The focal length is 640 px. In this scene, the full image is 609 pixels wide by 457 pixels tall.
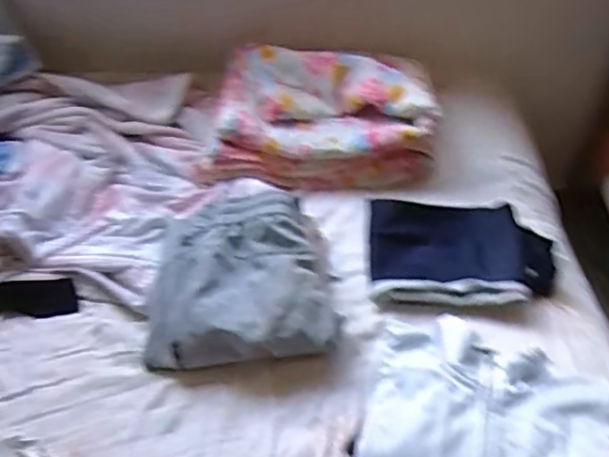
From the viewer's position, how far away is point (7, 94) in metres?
1.375

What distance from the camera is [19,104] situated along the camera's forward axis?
1.341m

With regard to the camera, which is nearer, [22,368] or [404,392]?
[404,392]

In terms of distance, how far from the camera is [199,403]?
3.075 feet

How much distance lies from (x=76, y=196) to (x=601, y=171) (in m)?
1.417

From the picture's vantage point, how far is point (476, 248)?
3.585ft

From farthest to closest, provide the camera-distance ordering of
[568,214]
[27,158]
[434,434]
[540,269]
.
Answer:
[568,214] → [27,158] → [540,269] → [434,434]

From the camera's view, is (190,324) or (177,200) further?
(177,200)

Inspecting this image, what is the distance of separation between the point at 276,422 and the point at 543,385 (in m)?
0.376

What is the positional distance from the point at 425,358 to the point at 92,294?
54.8 centimetres

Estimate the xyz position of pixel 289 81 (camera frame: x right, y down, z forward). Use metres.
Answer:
(-0.031, -0.308, 1.323)

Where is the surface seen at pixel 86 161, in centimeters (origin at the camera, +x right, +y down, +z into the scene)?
(-41.2, -12.8, 123.4)

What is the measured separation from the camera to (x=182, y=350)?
942 mm

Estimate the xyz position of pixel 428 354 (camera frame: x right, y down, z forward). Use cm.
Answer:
(17.5, 17.7, 90.0)

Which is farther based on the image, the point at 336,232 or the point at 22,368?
the point at 336,232

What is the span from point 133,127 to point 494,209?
724 mm

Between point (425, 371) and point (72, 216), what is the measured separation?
686 millimetres

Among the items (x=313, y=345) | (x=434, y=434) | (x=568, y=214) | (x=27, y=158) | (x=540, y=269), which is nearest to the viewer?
(x=434, y=434)

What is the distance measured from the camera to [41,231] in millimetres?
1120

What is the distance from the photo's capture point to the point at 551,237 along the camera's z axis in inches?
45.64

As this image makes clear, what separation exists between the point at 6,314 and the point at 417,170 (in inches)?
30.09

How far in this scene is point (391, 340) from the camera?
93.2 cm

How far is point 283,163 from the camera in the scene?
1209 mm
